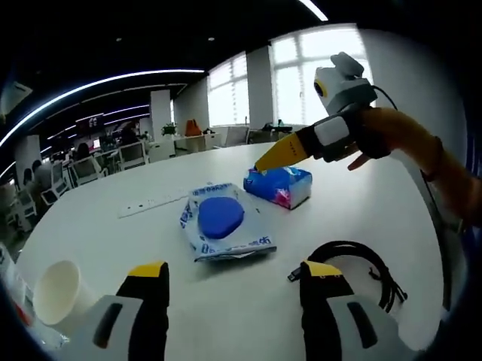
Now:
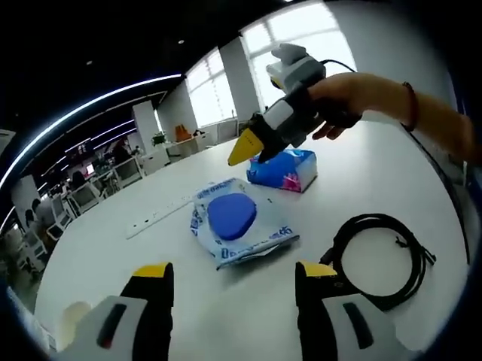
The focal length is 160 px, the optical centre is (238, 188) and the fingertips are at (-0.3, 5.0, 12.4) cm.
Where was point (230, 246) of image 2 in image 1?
[211, 243]
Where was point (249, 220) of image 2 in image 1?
[234, 224]
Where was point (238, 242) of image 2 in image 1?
[219, 242]
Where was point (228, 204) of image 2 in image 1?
[219, 206]
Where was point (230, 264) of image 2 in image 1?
[207, 259]
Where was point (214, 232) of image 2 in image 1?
[200, 228]
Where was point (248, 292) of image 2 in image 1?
[218, 287]
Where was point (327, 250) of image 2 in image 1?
[299, 266]
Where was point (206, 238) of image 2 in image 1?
[192, 232]
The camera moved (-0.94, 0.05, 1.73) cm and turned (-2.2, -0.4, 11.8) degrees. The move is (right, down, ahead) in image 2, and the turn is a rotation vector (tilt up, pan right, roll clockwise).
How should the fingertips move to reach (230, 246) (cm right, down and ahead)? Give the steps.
Match in image 1: (211, 243)
Lens distortion: small
With the camera's turn undone = (211, 243) rotated by (2.2, 0.4, -11.8) degrees = (224, 240)
Disparity in x = 224 - 230 = -6 px, too small to triangulate
Estimated depth ≈ 19.3 cm
Right of the camera ≈ -1.0 cm
Down from the camera ≈ 7.4 cm
Offset = (right, down, depth) - fingertips = (-1.0, 7.4, 19.3) - (-0.3, 5.0, 12.4) = (-0.7, 2.4, 6.9) cm
Would the fingertips close on that exact spot? no
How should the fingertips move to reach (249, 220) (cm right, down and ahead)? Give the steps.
Match in image 1: (234, 224)
Lens distortion: small
With the camera's turn undone = (234, 224) rotated by (2.2, 0.4, -11.8) degrees = (242, 218)
Disparity in x = 242 - 249 = -7 px, too small to triangulate
Estimated depth ≈ 22.3 cm
Right of the camera = (x - centre x) × depth / focal length = (249 - 238) × 22.3 / 160 = 1.5 cm
Down from the camera = (y - centre y) × depth / focal length = (220 - 188) × 22.3 / 160 = 4.5 cm
Offset = (right, down, depth) - fingertips = (1.5, 4.5, 22.3) - (-0.3, 5.0, 12.4) = (1.8, -0.5, 9.9) cm
Would the fingertips close on that exact spot? no
